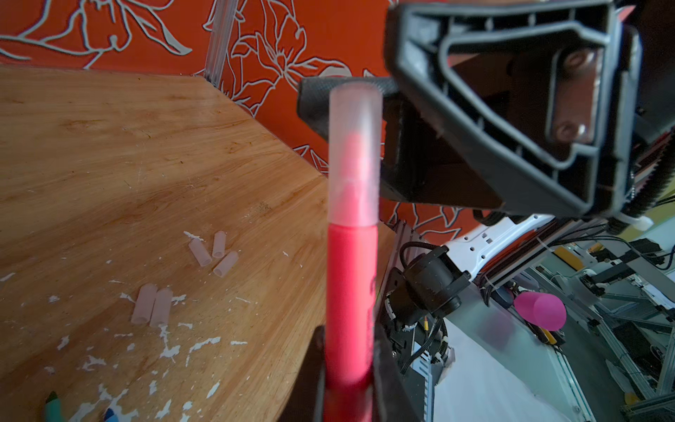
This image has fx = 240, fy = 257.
| depth order the spot at pixel (536, 370) vs the spot at pixel (195, 345) - farther | spot at pixel (536, 370) |
| distance the spot at pixel (248, 241) to the spot at pixel (217, 83) (centimetres) | 62.6 |
| range to the spot at pixel (217, 83) (centimetres) | 77.0 |
| the spot at pixel (534, 387) distance to camera (centimetres) | 50.3 |
| measured depth of the spot at pixel (248, 241) (centimetres) | 38.6 |
| straight-line distance the spot at pixel (115, 241) to the spot at pixel (163, 181) (centimetres) | 12.2 |
| farther item, the spot at pixel (163, 181) vs the spot at pixel (115, 241) | spot at pixel (163, 181) |
